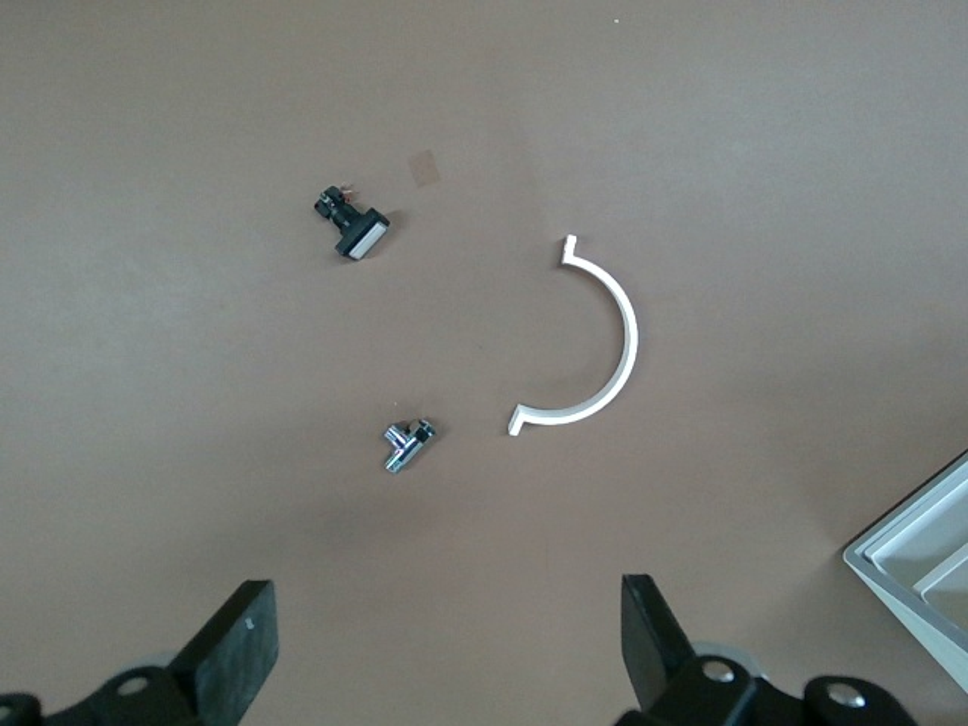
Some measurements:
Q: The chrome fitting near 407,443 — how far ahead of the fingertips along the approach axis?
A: 395 millimeters forward.
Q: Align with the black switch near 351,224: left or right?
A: It's left for the black switch near 351,224.
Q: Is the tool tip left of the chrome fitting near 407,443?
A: no
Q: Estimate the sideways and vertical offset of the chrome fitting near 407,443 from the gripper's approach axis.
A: You'd move 68 millimeters left and 44 millimeters down.
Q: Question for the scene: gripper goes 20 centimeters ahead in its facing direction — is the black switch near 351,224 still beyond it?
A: yes
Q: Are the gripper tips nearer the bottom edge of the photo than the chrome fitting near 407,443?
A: Yes.
